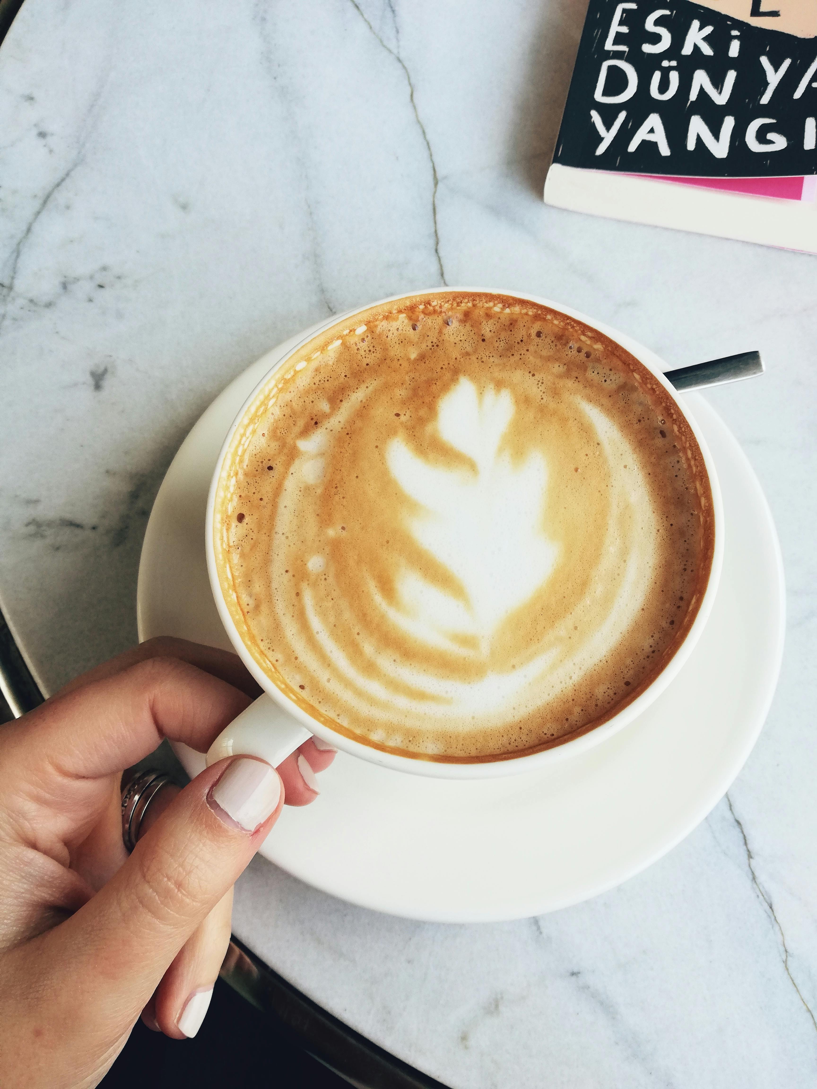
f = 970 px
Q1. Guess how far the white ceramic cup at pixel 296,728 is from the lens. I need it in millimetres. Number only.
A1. 186

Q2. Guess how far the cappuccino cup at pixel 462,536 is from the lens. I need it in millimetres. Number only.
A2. 206

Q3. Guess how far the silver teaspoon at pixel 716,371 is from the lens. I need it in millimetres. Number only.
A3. 234

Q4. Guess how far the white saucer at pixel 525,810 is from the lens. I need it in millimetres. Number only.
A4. 208

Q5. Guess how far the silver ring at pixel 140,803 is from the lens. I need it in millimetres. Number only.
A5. 231

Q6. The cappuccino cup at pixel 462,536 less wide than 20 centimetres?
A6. yes

